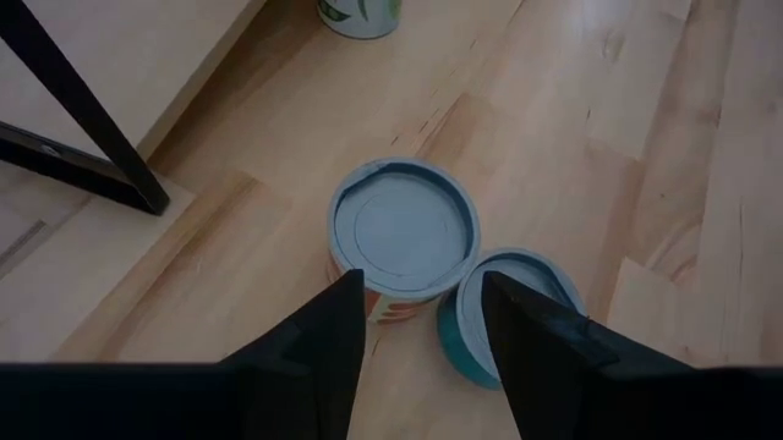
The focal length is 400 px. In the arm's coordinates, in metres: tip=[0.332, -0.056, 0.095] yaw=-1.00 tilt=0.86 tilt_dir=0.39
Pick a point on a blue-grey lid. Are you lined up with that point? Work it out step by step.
Blue-grey lid: pixel (404, 219)
Where the gripper would land if lowered vertically: (373, 357)
Gap right in the picture: about 0.004 m
Gap up in the picture: about 0.051 m
Picture right, in the arm's axes = (cos(yaw), sin(yaw)) = (cos(-1.00), sin(-1.00)) = (0.540, -0.841)
Picture up, in the arm's axes = (-sin(yaw), cos(yaw)) = (0.841, 0.540)
Move = gap right * picture right + gap up * picture up = 0.004 * (0.540, -0.841) + 0.051 * (0.841, 0.540) = (0.045, 0.024) m
Target = tip + move = (0.332, -0.056) + (0.045, 0.024) = (0.377, -0.032) m
Length of the move = sqrt(0.045^2 + 0.024^2) = 0.051 m
Lined up (within 0.02 m)? 0.051 >= 0.02, so no
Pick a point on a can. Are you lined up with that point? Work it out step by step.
Can: pixel (362, 18)
Where the gripper would land if lowered vertically: (373, 357)
Gap right in the picture: about -0.018 m
Gap up in the picture: about 0.220 m
Picture right, in the arm's axes = (cos(yaw), sin(yaw)) = (cos(-1.00), sin(-1.00)) = (0.540, -0.841)
Picture up, in the arm's axes = (-sin(yaw), cos(yaw)) = (0.841, 0.540)
Move = gap right * picture right + gap up * picture up = -0.018 * (0.540, -0.841) + 0.220 * (0.841, 0.540) = (0.175, 0.134) m
Target = tip + move = (0.332, -0.056) + (0.175, 0.134) = (0.507, 0.078) m
Length of the move = sqrt(0.175^2 + 0.134^2) = 0.220 m
Lined up (within 0.02 m)? 0.220 >= 0.02, so no
